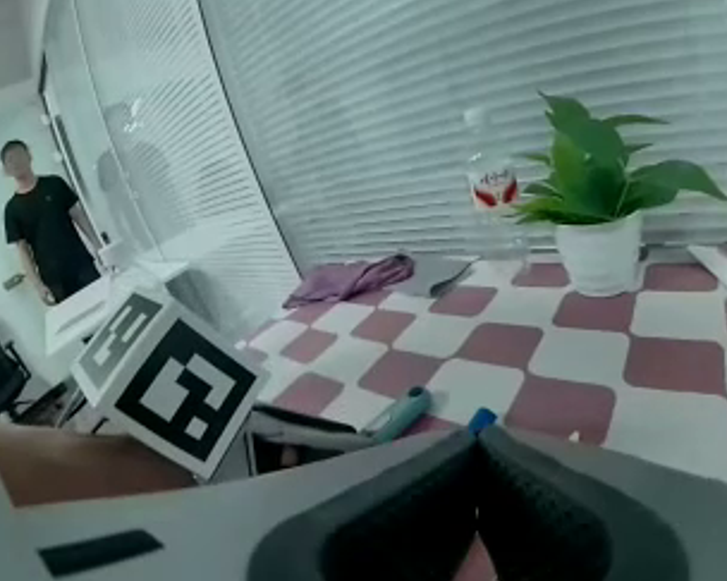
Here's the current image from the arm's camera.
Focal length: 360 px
How far is point (x=402, y=27) from where the picture was taken in millimeters?
471 millimetres
Compute the depth of point (x=278, y=216) in camera coordinates. [millimeters]
925 millimetres
I want to know how far point (x=699, y=247) is from the camera. [millimeters]
307 millimetres
How much farther into the scene does point (x=190, y=228) lie than point (x=163, y=338) in millimeters?
1152 millimetres
Depth estimate for point (x=505, y=378), please. [millimeters]
313 millimetres
Find the depth of point (x=446, y=170). [millimeters]
559 millimetres
